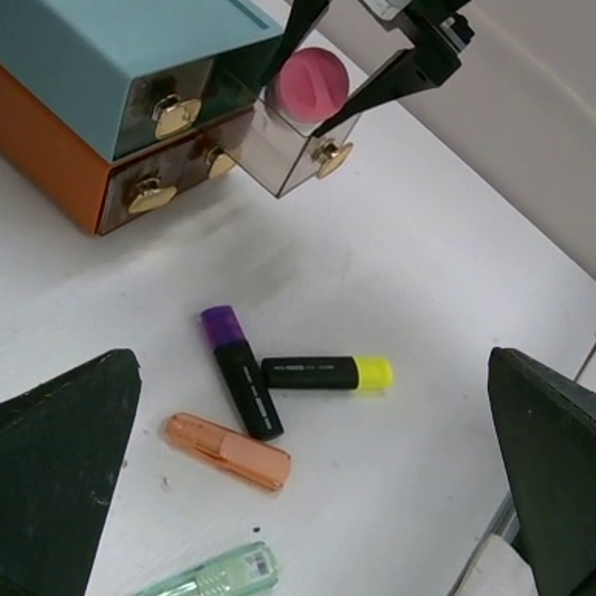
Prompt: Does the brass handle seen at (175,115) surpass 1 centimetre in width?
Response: Yes

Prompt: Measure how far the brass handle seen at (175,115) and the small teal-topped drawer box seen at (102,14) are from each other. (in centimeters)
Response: 7.4 centimetres

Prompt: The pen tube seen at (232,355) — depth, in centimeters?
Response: 43.0 centimetres

